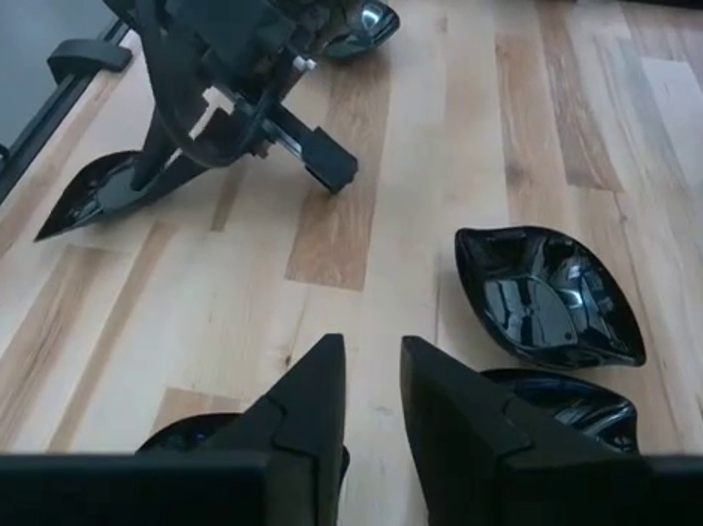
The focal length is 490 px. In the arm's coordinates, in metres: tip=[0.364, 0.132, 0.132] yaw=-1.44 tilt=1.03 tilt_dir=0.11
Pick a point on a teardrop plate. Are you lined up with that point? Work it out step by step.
Teardrop plate: at (94, 190)
Where the gripper would land if lowered vertically: (342, 502)
Error right in the picture ≈ -0.151 m
Error up in the picture ≈ 0.169 m
Picture right, in the arm's axes = (cos(yaw), sin(yaw)) = (cos(-1.44), sin(-1.44)) = (0.130, -0.991)
Picture up, in the arm's axes = (-sin(yaw), cos(yaw)) = (0.991, 0.130)
Move = error right × picture right + error up × picture up = -0.151 × (0.130, -0.991) + 0.169 × (0.991, 0.130) = (0.148, 0.172) m
New position = tip + move = (0.364, 0.132) + (0.148, 0.172) = (0.512, 0.304) m
Length of the move = √(0.148² + 0.172²) = 0.227 m
Lined up (within 0.02 m)? 0.227 ≥ 0.02, so no
